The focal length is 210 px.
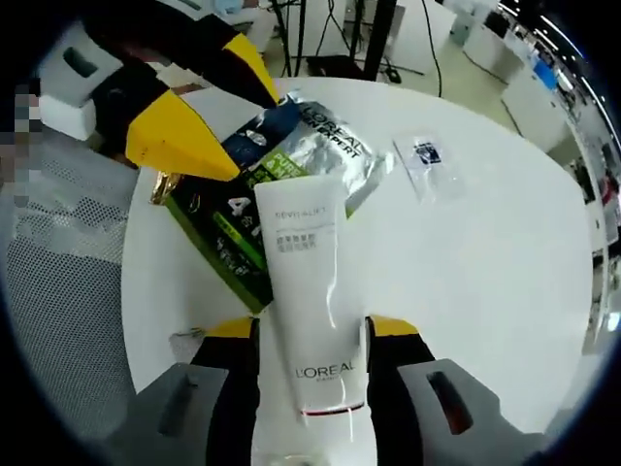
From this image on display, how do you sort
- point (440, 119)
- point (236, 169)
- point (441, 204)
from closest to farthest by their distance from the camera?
point (236, 169)
point (441, 204)
point (440, 119)

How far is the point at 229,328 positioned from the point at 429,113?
260 millimetres

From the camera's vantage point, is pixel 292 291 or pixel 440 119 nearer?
pixel 292 291

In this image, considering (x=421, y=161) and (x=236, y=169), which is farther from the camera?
(x=421, y=161)

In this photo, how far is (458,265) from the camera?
5.29 inches

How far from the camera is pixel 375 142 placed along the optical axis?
15.8 cm

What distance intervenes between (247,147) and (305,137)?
0.047 m

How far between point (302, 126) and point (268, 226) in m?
0.093

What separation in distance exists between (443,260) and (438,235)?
2.1 cm

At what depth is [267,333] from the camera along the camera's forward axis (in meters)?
0.122

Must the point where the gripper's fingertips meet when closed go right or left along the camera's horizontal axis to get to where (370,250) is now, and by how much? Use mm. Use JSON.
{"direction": "right", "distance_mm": 28}

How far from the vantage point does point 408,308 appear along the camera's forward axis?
127 mm

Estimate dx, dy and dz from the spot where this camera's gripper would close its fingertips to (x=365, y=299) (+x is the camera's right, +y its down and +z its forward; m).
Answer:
(0.024, -0.008, 0.001)

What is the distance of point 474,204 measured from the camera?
0.485 feet

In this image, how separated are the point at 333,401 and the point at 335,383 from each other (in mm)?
15

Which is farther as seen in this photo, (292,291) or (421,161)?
(421,161)

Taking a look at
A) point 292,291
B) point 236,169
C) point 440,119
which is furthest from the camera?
point 440,119

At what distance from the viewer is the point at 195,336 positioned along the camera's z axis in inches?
3.99

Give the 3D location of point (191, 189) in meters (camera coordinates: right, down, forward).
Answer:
(-0.096, -0.032, 0.141)

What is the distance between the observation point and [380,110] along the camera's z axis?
16.9cm

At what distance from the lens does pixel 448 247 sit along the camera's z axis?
0.452ft

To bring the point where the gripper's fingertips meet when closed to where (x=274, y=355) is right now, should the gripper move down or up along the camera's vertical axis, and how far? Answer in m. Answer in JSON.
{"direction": "down", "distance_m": 0.030}

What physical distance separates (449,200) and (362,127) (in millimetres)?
100

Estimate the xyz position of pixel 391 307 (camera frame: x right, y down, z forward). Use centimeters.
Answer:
(5.5, 5.4, 12.7)

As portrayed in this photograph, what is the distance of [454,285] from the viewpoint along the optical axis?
0.131 m

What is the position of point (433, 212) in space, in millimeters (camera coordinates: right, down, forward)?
(97, -14, 144)

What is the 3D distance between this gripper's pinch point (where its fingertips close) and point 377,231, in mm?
65
